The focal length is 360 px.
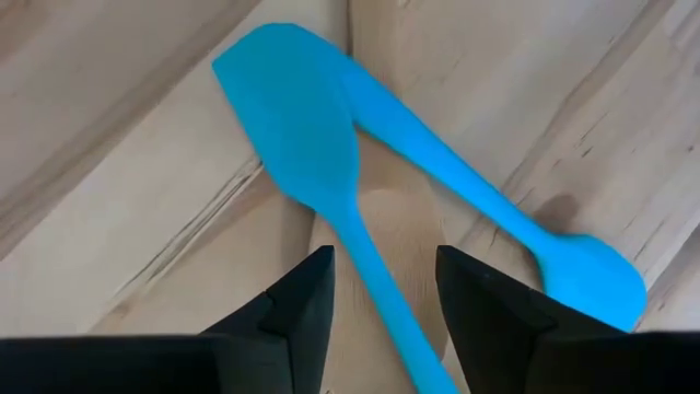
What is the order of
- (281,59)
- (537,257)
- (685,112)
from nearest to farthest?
(281,59), (537,257), (685,112)

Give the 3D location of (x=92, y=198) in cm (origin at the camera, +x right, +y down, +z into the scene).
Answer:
(-9.4, 0.1, 12.5)

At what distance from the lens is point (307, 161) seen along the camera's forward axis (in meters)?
0.123

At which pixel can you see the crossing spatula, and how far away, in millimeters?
[493, 207], 144 millimeters

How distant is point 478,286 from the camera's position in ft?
0.253

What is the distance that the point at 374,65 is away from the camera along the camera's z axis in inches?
5.62

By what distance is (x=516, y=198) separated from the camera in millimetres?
158

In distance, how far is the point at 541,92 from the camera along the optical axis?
159mm

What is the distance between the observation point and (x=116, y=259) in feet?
0.416

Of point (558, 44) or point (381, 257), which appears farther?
point (558, 44)

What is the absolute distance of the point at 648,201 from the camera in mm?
172

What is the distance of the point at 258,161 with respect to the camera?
136 millimetres

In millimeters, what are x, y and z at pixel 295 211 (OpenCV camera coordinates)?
(-24, 6, 139)

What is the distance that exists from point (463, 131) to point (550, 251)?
2.51 inches

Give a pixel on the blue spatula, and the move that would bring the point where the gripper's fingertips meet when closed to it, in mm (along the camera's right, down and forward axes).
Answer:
(318, 165), offset (-24, -29, 14)

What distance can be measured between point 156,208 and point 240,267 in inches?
1.46

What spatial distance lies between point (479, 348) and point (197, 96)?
4.87 inches

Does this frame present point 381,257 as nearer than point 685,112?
Yes

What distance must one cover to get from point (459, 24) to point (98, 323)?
0.183 meters
